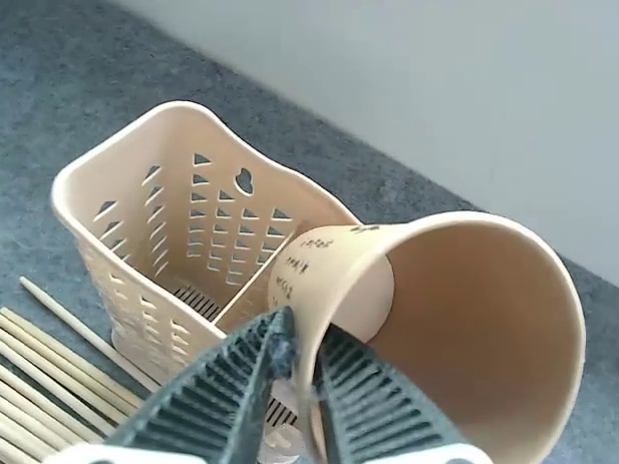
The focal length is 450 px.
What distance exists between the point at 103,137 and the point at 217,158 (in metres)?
0.200

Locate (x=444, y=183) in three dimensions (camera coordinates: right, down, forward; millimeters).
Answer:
(127, -45, 420)

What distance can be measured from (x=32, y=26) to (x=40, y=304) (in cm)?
26.5

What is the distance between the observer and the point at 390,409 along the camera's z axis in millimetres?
88

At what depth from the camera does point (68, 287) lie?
0.299 meters

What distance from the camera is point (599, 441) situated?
1.087 feet

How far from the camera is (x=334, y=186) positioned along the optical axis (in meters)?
0.393

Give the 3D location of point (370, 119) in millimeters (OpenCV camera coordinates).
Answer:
(55, -102, 407)

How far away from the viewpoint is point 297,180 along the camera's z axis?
0.192m

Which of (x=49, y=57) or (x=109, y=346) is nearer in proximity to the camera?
(x=109, y=346)

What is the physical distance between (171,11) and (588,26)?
34.4cm

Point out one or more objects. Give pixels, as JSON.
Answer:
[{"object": "cup", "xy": [443, 322]}]

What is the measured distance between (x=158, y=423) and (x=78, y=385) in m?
0.222

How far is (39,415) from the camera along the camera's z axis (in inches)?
10.08

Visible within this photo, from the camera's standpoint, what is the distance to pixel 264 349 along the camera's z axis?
0.107 metres

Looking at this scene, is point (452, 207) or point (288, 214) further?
point (452, 207)

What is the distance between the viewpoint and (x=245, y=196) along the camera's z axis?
0.716 feet

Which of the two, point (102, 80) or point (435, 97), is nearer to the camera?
point (435, 97)
